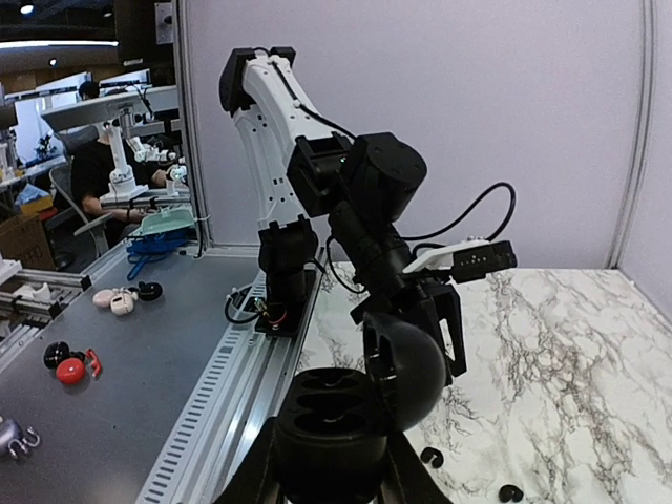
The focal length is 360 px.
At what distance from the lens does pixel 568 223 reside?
0.72 meters

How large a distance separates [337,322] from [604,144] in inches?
27.96

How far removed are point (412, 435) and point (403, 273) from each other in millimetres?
200

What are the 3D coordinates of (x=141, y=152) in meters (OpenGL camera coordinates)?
(-0.668, 0.348, -1.154)

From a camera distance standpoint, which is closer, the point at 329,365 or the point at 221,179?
the point at 329,365

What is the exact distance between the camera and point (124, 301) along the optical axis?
59.0 cm

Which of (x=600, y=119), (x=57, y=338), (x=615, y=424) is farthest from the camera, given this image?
(x=600, y=119)

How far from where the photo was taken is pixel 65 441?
0.33 m

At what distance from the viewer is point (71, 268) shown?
7.712ft

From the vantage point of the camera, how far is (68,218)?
9.480 ft

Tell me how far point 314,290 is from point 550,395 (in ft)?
1.42

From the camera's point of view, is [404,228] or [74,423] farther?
[404,228]

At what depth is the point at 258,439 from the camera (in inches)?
3.41

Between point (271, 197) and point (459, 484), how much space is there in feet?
1.48

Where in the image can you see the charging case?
(336,415)

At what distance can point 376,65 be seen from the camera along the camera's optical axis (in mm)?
640

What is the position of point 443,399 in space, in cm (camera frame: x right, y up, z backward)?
(14.6, -18.8, -41.3)

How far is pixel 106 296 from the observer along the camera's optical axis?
60.8cm
